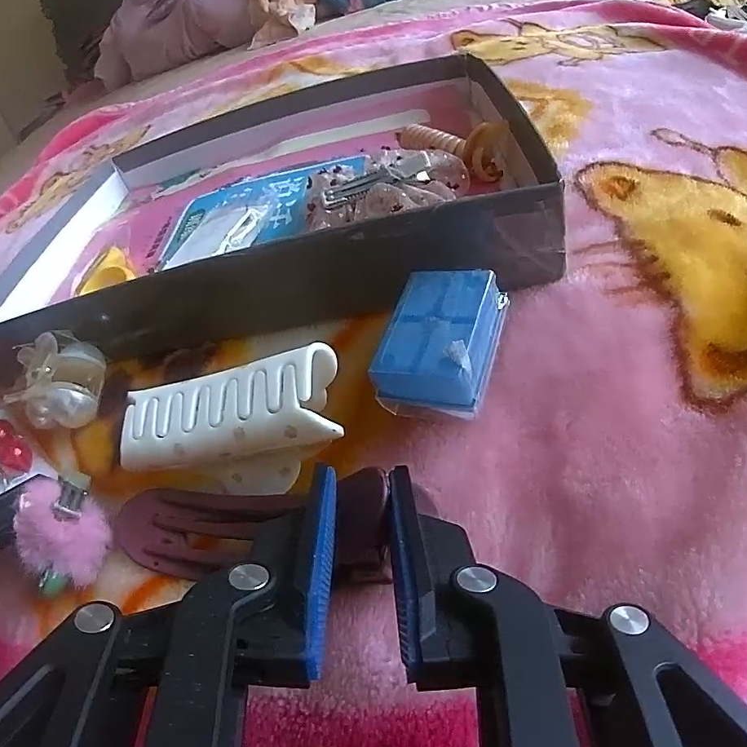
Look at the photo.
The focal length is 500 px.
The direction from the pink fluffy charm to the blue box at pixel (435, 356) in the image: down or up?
up
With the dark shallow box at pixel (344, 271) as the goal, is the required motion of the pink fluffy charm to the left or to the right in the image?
right
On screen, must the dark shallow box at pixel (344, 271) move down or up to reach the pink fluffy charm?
down
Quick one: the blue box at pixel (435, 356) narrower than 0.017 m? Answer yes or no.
no
